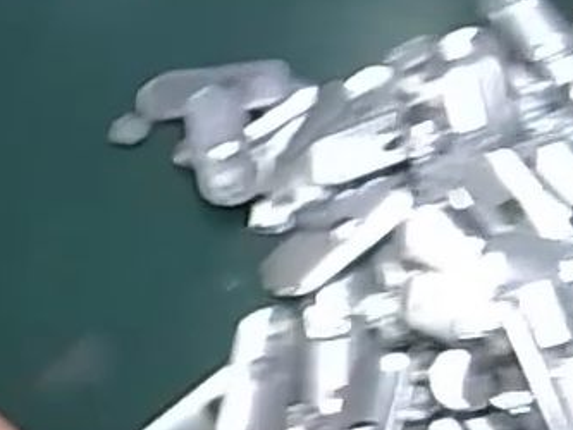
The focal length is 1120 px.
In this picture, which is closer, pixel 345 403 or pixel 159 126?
pixel 345 403

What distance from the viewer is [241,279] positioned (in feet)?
1.128

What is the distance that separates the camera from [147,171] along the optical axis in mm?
367

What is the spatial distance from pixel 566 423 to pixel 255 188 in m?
0.120

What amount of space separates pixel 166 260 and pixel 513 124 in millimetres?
118

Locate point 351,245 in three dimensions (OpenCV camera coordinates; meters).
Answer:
(0.020, 0.009, 0.344)

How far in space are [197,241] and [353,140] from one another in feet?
0.197

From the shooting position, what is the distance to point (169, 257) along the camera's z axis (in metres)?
0.350

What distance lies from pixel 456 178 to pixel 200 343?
0.309 ft

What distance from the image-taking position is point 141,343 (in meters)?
0.331

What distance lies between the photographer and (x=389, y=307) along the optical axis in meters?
0.334

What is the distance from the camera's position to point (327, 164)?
1.174 feet

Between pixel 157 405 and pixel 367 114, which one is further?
pixel 367 114

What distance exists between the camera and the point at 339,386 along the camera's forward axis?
0.324m

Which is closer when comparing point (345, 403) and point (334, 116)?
point (345, 403)

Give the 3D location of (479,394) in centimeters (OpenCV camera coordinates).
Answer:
(5.4, 5.0, 31.2)

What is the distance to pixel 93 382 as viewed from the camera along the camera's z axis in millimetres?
322

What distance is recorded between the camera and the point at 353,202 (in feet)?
1.152

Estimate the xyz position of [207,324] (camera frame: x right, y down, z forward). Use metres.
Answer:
(-0.024, 0.033, 0.335)

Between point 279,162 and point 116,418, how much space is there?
0.323 ft

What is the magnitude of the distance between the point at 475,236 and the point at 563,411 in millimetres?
61
